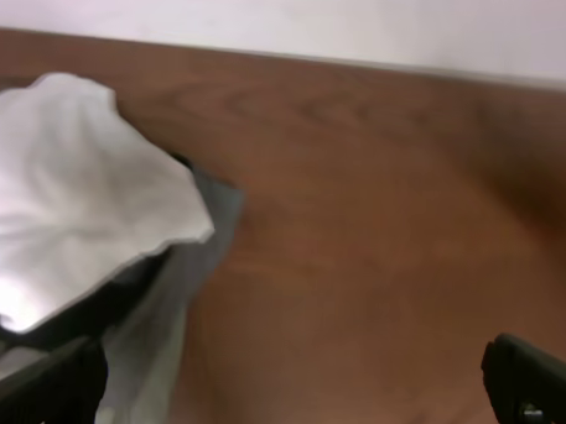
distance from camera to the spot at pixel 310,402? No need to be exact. 435 mm.
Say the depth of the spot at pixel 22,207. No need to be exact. 302 mm.
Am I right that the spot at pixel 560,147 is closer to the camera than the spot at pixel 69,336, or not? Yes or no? No.
